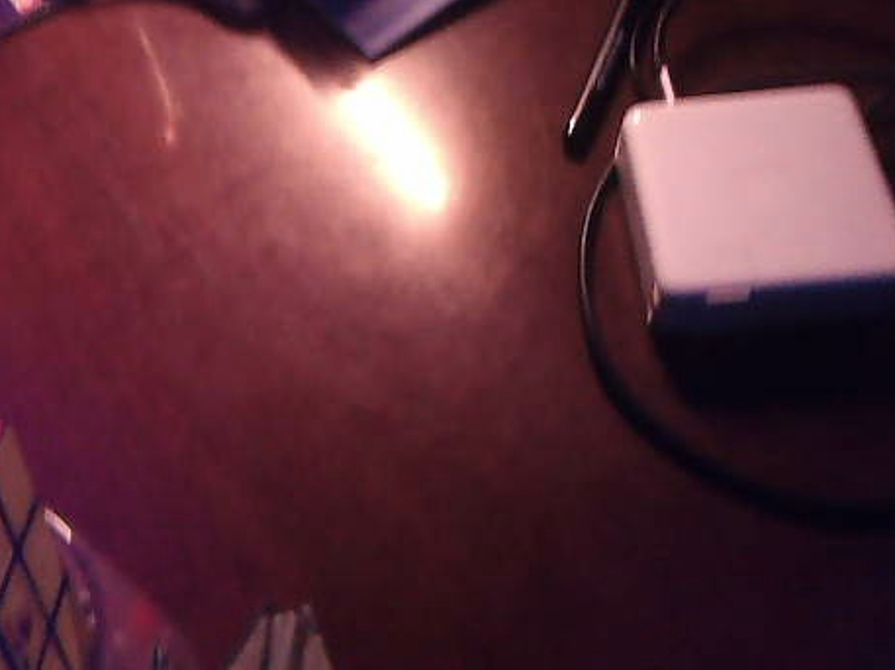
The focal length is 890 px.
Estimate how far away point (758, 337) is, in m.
0.30
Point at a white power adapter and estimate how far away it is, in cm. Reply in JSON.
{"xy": [762, 218], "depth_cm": 28.8}
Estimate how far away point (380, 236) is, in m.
0.33
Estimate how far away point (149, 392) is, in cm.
30.9
